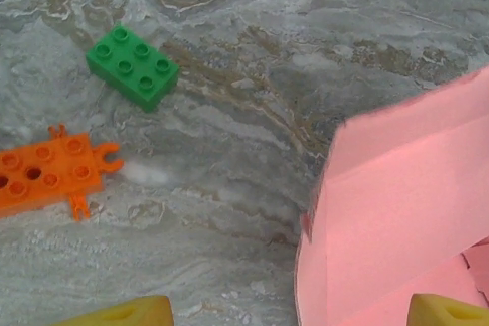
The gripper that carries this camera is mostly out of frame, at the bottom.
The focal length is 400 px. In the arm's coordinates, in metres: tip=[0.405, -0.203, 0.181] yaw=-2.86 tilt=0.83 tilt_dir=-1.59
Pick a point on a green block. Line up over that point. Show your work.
Green block: pixel (121, 58)
Going straight down, the gripper lands at: (206, 312)
Error right in the picture ≈ -0.066 m
Error up in the picture ≈ 0.148 m
Picture right, in the arm's axes = (cos(yaw), sin(yaw)) = (cos(-2.86), sin(-2.86)) = (-0.961, -0.278)
Picture up, in the arm's axes = (-sin(yaw), cos(yaw)) = (0.278, -0.961)
Move = error right · picture right + error up · picture up = -0.066 · (-0.961, -0.278) + 0.148 · (0.278, -0.961) = (0.105, -0.124) m
New position = tip + move = (0.405, -0.203) + (0.105, -0.124) = (0.510, -0.327) m
Distance to move = √(0.105² + (-0.124)²) = 0.162 m
Lined up before the move (within 0.02 m)? 0.162 ≥ 0.02, so no
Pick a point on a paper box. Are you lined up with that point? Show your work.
Paper box: pixel (452, 166)
Going straight down, the gripper lands at: (206, 312)
Error right in the picture ≈ 0.109 m
Error up in the picture ≈ 0.071 m
Picture right, in the arm's axes = (cos(yaw), sin(yaw)) = (cos(-2.86), sin(-2.86)) = (-0.961, -0.278)
Picture up, in the arm's axes = (-sin(yaw), cos(yaw)) = (0.278, -0.961)
Move = error right · picture right + error up · picture up = 0.109 · (-0.961, -0.278) + 0.071 · (0.278, -0.961) = (-0.085, -0.099) m
New position = tip + move = (0.405, -0.203) + (-0.085, -0.099) = (0.320, -0.302) m
Distance to move = √((-0.085)² + (-0.099)²) = 0.130 m
Lined up (within 0.02 m)? 0.130 ≥ 0.02, so no
